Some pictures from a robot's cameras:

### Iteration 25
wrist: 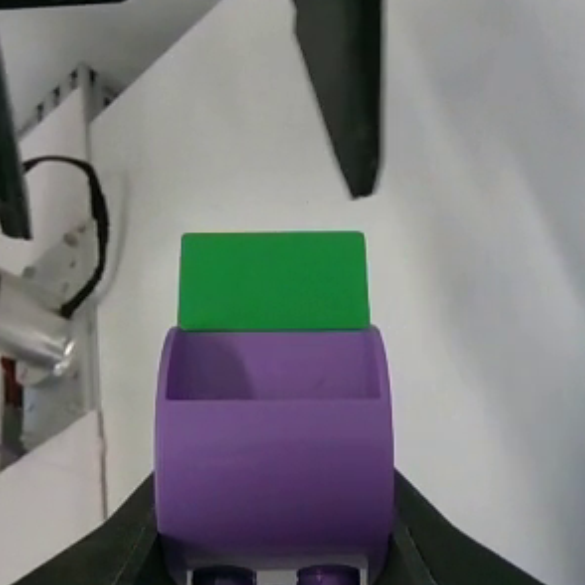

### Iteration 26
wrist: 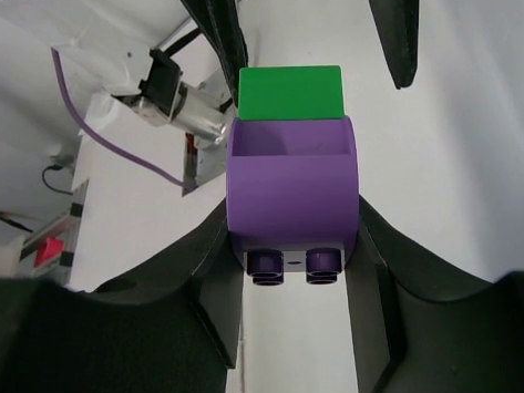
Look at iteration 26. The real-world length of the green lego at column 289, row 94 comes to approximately 3.1 cm.
